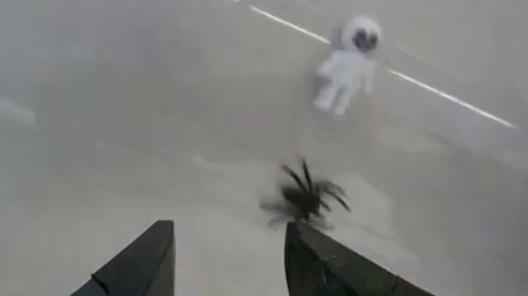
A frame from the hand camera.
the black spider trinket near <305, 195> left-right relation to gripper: right
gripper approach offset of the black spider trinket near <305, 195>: 7 cm
